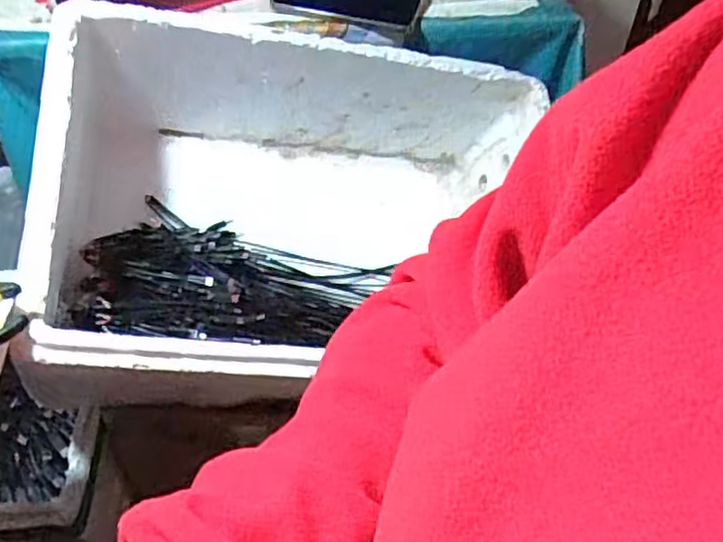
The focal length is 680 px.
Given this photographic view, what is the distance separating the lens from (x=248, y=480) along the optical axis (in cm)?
33.1

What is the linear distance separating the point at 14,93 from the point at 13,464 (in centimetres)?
45.3

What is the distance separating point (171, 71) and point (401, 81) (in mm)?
244

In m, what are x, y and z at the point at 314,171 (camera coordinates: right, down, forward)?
(-0.062, -0.129, 0.856)

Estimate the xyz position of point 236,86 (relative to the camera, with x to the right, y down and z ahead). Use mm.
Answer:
(-137, -202, 713)

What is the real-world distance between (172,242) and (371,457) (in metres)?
0.441

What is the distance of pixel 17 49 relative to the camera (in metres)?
0.675

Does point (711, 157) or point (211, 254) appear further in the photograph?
point (211, 254)

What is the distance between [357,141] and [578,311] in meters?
0.636

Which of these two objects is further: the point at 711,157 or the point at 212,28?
the point at 212,28

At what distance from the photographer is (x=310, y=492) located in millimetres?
310

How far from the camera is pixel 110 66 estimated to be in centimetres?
66.1

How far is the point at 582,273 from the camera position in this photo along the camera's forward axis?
22.6 cm

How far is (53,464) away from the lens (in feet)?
2.713

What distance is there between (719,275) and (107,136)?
69.1cm

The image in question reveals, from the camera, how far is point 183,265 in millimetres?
665

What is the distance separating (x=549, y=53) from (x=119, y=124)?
495mm

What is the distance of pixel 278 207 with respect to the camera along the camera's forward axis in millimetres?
862

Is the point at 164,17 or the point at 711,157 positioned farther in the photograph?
the point at 164,17

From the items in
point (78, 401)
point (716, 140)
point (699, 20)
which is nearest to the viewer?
point (716, 140)

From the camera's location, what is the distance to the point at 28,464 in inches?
32.57

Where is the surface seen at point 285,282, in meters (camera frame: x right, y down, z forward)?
(-0.080, 0.010, 0.698)

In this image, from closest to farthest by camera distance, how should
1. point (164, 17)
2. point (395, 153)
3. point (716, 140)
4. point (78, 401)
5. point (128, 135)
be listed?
point (716, 140)
point (164, 17)
point (78, 401)
point (128, 135)
point (395, 153)
